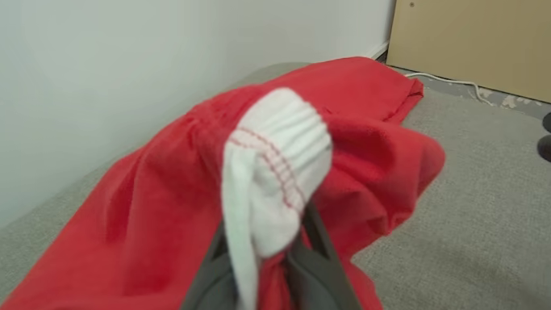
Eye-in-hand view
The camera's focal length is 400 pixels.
As seen in the photo, which lies farther from the camera: the spot at (35, 79) or the spot at (520, 207)?
=> I'd go with the spot at (35, 79).
Between the spot at (449, 303) and the spot at (52, 165), which is at greater depth?
=> The spot at (52, 165), it's more distant.
Distance of the spot at (136, 79) from the lens?
=> 21.3 inches or so.
Give me the depth of the spot at (507, 136).
=> Close to 18.5 inches.
distance from the spot at (520, 207) to the spot at (487, 257)?
=> Around 3.4 inches, point to point.
Camera-to-spot at (487, 257) range?
=> Roughly 11.9 inches from the viewpoint.
